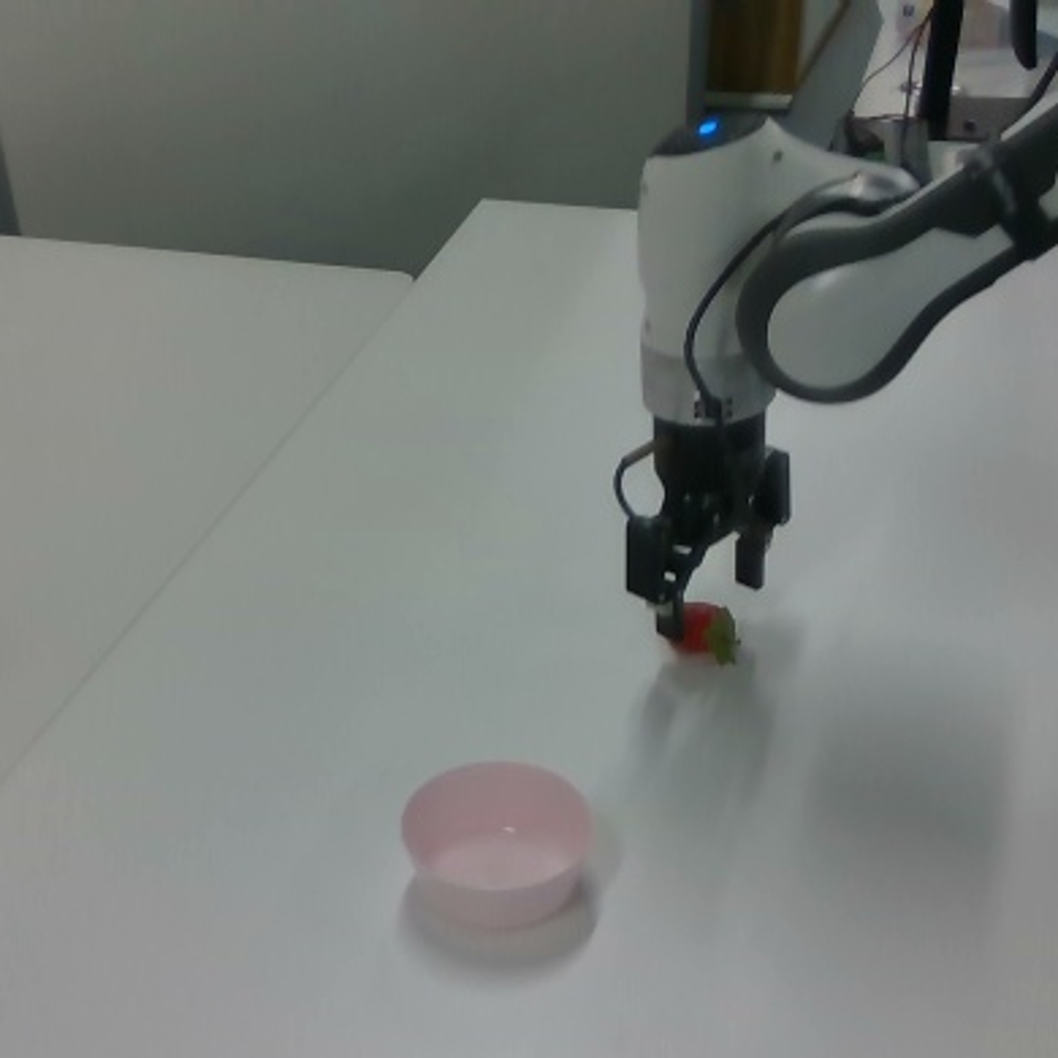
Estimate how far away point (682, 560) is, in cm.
113.5
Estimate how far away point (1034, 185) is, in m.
0.86
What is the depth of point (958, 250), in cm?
88.2
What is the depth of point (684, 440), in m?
1.08
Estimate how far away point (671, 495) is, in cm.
111.7
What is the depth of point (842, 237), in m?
0.91
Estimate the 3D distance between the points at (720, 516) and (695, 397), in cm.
10.4
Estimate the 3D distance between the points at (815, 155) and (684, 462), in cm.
21.0
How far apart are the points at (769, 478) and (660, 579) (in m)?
0.12
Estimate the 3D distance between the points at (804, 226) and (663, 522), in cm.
23.7
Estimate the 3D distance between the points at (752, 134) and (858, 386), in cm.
16.9
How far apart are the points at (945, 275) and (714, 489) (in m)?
0.24
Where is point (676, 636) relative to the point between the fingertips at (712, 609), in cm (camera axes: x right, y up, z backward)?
-3.1, -2.0, 3.1
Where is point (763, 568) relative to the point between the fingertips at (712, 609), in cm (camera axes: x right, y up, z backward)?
3.8, 3.0, -0.5
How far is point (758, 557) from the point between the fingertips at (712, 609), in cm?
5.0
